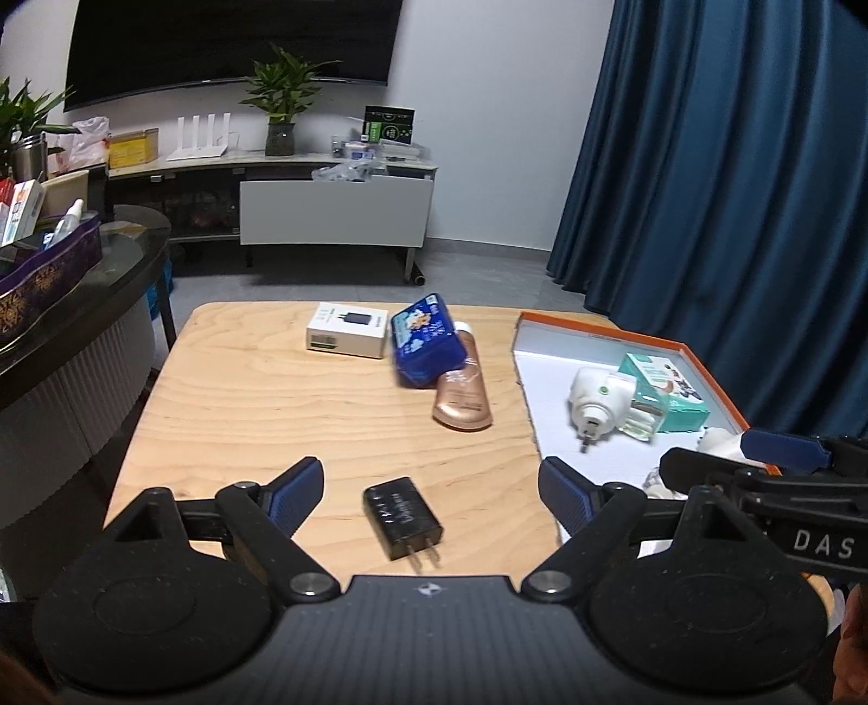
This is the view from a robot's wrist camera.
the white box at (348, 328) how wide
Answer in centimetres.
7.8 centimeters.
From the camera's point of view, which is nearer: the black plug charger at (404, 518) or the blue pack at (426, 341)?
The black plug charger.
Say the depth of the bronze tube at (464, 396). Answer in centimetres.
34.2 centimeters.
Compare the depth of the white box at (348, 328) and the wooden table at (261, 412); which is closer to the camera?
The wooden table.
